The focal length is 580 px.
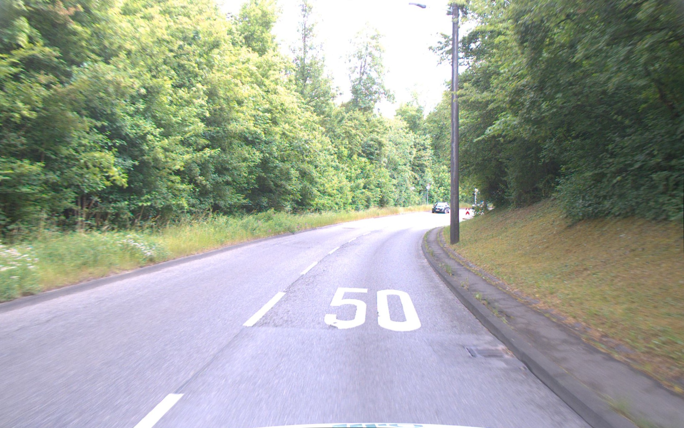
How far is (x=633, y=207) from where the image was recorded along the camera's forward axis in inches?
495

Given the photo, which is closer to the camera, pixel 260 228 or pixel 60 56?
pixel 60 56

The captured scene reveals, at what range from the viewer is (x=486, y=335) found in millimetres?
7372

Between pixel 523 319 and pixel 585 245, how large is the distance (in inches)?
240

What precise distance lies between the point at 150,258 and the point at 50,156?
3107mm

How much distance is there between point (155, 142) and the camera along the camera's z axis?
16217 millimetres

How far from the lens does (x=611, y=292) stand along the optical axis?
7974mm

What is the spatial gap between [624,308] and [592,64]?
3.79 m

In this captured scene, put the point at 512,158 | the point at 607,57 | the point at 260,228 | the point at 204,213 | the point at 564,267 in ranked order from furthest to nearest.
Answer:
the point at 512,158 → the point at 260,228 → the point at 204,213 → the point at 564,267 → the point at 607,57

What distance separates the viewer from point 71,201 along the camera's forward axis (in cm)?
1396

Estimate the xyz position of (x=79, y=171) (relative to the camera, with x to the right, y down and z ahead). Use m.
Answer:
(-6.00, -0.83, 12.87)

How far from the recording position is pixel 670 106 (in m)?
11.8

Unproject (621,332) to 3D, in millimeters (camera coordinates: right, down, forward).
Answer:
(3069, 1303, 6452)

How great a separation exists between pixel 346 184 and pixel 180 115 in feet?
101

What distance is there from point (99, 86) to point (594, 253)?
1050cm

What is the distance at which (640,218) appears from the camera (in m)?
12.1

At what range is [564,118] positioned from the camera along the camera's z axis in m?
16.1

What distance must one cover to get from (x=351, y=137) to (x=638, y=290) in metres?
48.2

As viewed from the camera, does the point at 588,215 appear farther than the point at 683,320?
Yes

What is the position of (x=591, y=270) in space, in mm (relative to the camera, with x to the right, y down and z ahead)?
(4410, 1027, 10409)

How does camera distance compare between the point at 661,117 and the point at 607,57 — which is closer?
the point at 607,57

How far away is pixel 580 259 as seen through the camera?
1149 centimetres

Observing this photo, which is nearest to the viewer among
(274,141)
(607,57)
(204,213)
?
(607,57)
